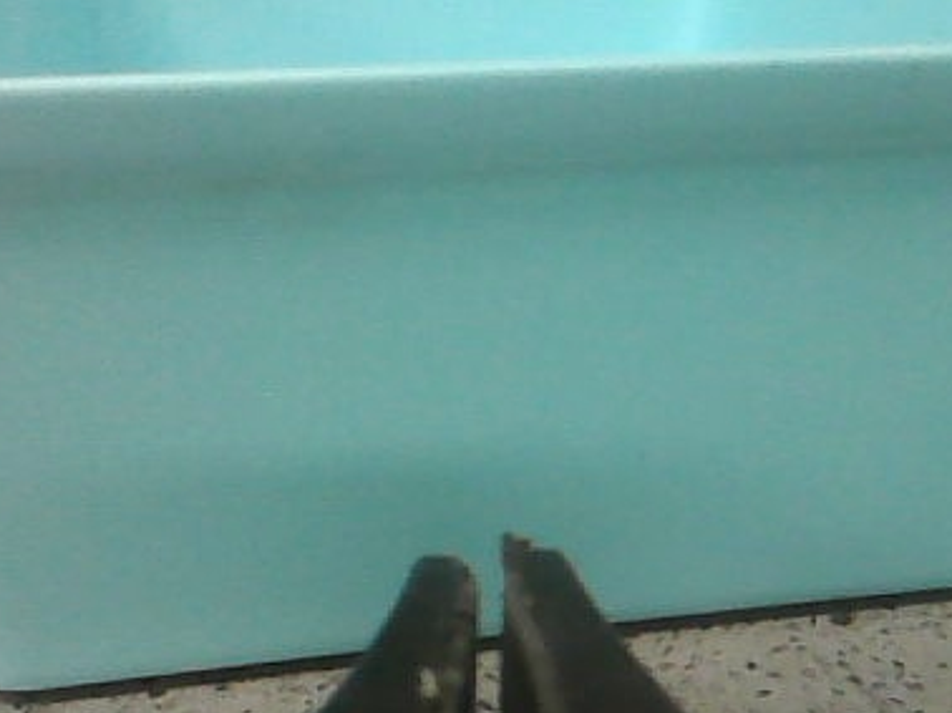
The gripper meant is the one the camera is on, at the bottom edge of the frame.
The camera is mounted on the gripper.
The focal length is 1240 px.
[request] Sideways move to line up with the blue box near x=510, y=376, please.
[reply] right by 0.005 m
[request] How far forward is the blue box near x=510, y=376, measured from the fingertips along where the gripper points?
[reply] 0.068 m
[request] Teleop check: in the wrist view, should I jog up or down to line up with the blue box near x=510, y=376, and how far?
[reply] up by 0.006 m
